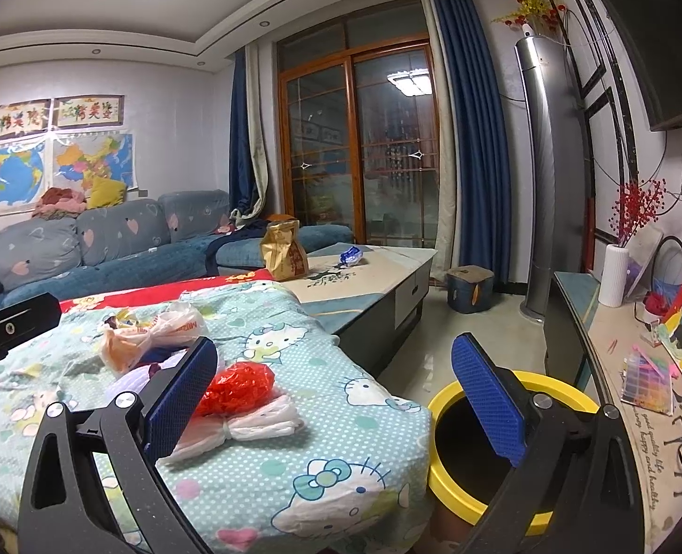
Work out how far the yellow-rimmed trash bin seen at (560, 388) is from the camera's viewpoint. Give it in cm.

31 cm

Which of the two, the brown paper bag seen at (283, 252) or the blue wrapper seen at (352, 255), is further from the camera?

the blue wrapper

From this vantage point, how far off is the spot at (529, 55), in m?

1.06 m

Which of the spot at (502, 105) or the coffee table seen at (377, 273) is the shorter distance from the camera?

the coffee table seen at (377, 273)

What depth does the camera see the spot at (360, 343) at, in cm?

93 cm

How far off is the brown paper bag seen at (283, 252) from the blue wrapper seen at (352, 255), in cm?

37 cm

